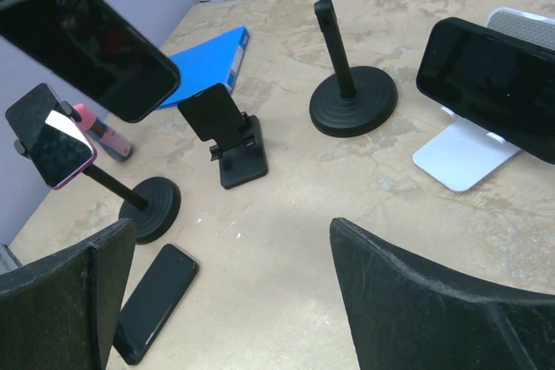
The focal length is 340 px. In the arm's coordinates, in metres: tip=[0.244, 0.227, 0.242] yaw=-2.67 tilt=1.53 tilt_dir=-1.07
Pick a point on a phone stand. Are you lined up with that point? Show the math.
Phone stand: at (214, 117)
Where the gripper would land if it went straight down: (348, 332)
Gap right in the picture ~ -0.101 m
Gap up in the picture ~ 0.253 m
Picture right, in the arm's axes = (cos(yaw), sin(yaw)) = (cos(-2.67), sin(-2.67)) = (-0.891, -0.454)
Picture up, in the arm's axes = (-sin(yaw), cos(yaw)) = (0.454, -0.891)
Move = gap right * picture right + gap up * picture up = -0.101 * (-0.891, -0.454) + 0.253 * (0.454, -0.891) = (0.205, -0.180) m
Goal = tip + move = (0.244, 0.227) + (0.205, -0.180) = (0.449, 0.047) m
Length of the move = sqrt(0.205**2 + (-0.180)**2) = 0.273 m
Lined up (within 0.02 m)? 0.273 >= 0.02, so no
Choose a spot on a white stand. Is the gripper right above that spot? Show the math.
White stand: at (466, 150)
Where the gripper would land if it went straight down: (348, 332)
Gap right in the picture ~ 0.153 m
Gap up in the picture ~ 0.158 m
Picture right, in the arm's axes = (cos(yaw), sin(yaw)) = (cos(-2.67), sin(-2.67)) = (-0.891, -0.454)
Picture up, in the arm's axes = (-sin(yaw), cos(yaw)) = (0.454, -0.891)
Move = gap right * picture right + gap up * picture up = 0.153 * (-0.891, -0.454) + 0.158 * (0.454, -0.891) = (-0.065, -0.210) m
Goal = tip + move = (0.244, 0.227) + (-0.065, -0.210) = (0.179, 0.017) m
Length of the move = sqrt((-0.065)**2 + (-0.210)**2) = 0.220 m
Lined up (within 0.02 m)? 0.220 >= 0.02, so no
